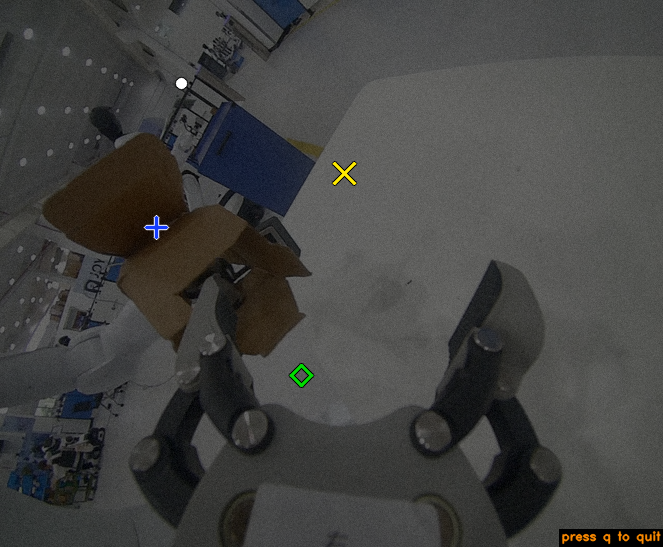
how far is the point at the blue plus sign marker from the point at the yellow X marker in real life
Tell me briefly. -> Straight line: 47 cm.
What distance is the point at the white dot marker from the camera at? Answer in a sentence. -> I'd say 490 cm.
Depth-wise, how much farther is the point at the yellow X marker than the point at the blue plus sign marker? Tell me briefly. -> 40 cm farther.
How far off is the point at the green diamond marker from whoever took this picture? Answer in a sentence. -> That's 143 cm.
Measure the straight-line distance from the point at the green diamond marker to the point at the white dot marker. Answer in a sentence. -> The distance is about 641 cm.
